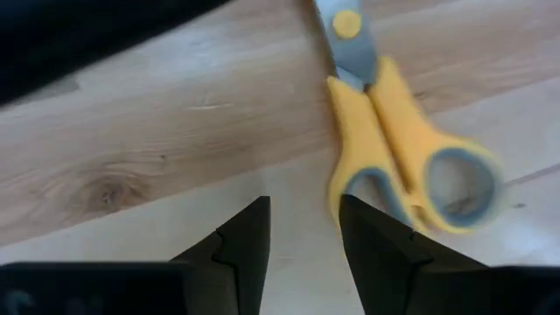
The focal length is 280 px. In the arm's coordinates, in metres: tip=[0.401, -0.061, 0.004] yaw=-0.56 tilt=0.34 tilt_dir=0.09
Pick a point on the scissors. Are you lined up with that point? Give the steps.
Scissors: at (395, 147)
Where the gripper would land: (301, 204)
Error right in the image ≈ 0.039 m
Error up in the image ≈ 0.023 m
Image right, in the arm's axes = (cos(yaw), sin(yaw)) = (cos(-0.56), sin(-0.56)) = (0.847, -0.531)
Image up, in the arm's axes = (-sin(yaw), cos(yaw)) = (0.531, 0.847)
Move = error right × image right + error up × image up = 0.039 × (0.847, -0.531) + 0.023 × (0.531, 0.847) = (0.045, -0.001) m
Goal = tip + move = (0.401, -0.061) + (0.045, -0.001) = (0.446, -0.062) m
Distance to move = √(0.045² + (-0.001)²) = 0.045 m
Lined up (within 0.02 m)? 0.045 ≥ 0.02, so no
